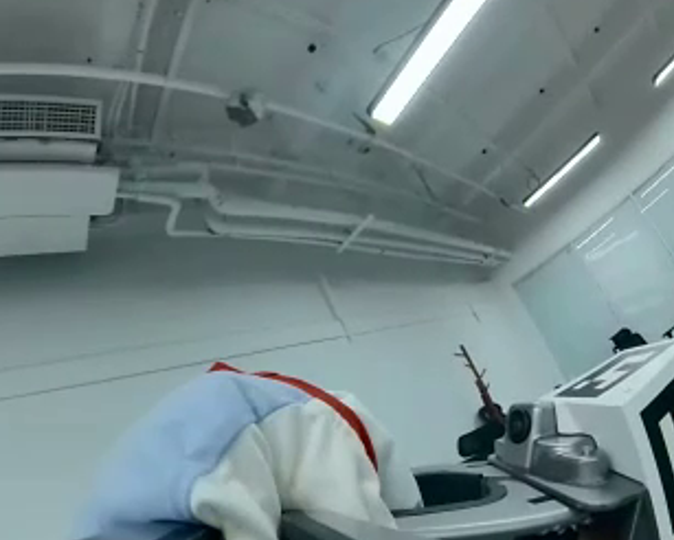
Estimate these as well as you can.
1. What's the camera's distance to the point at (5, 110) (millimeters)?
Looks like 871 millimeters.
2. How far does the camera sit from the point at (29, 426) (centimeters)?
Close to 90.5 centimeters.
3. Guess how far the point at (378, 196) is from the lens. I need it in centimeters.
362.3 centimeters or so.
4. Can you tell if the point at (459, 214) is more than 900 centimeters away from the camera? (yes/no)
No.
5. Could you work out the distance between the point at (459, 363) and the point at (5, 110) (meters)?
3.797 meters
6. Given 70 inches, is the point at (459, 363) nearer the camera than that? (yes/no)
No.
